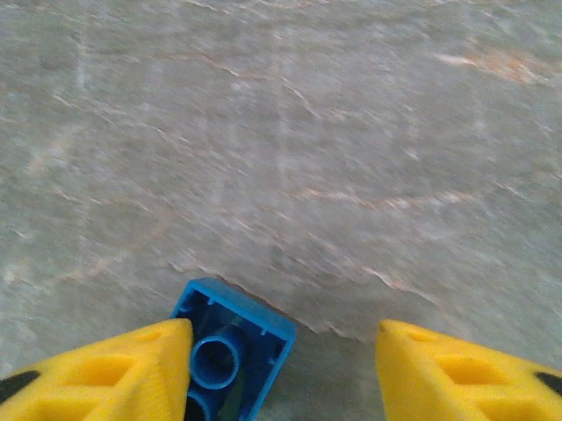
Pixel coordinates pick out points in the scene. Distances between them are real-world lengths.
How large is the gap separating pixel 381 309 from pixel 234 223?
5.6cm

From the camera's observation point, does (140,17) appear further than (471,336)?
Yes

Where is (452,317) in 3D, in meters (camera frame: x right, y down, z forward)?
(0.053, 0.034, 0.107)

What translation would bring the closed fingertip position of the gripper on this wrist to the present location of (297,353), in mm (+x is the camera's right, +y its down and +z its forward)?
(4, 11, 15)

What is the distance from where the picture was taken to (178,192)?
119mm

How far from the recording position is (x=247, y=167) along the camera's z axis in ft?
0.390

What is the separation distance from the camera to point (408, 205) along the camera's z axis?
0.370ft

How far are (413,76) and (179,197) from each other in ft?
0.300

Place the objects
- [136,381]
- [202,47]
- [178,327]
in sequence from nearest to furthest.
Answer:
[136,381] < [178,327] < [202,47]

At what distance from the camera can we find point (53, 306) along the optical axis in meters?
0.117

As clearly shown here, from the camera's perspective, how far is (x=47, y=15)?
134 mm

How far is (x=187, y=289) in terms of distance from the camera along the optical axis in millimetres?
98

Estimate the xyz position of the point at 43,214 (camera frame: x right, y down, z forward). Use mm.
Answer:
(-87, 2, 122)

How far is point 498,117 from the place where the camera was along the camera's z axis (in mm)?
115

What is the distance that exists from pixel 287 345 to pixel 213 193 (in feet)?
0.182

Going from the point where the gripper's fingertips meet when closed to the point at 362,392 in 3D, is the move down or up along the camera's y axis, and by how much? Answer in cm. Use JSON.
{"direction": "down", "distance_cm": 2.2}

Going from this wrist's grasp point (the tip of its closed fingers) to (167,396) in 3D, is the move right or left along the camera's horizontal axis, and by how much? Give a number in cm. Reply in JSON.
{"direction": "left", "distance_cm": 2.5}

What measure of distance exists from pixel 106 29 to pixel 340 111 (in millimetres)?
95

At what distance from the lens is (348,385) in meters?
0.106

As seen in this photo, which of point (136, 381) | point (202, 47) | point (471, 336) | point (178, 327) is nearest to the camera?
point (136, 381)

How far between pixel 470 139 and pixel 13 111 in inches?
6.54

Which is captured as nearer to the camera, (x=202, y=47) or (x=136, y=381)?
(x=136, y=381)

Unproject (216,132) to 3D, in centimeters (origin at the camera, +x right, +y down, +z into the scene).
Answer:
(-2.4, -2.6, 12.1)

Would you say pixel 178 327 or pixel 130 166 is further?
pixel 130 166

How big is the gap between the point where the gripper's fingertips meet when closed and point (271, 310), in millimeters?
18

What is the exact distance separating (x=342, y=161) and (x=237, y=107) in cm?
4.2

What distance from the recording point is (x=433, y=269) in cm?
10.9
